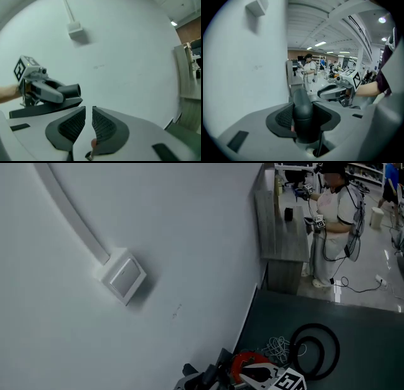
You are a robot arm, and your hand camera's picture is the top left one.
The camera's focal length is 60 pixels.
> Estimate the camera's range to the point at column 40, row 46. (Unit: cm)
26.8 centimeters
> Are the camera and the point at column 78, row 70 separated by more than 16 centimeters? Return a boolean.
true
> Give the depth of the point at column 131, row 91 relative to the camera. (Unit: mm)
420 millimeters
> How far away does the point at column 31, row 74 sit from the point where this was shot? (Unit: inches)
4.6 inches
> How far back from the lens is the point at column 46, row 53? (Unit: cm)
28.5 centimeters
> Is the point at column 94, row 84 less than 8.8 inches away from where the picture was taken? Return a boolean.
false
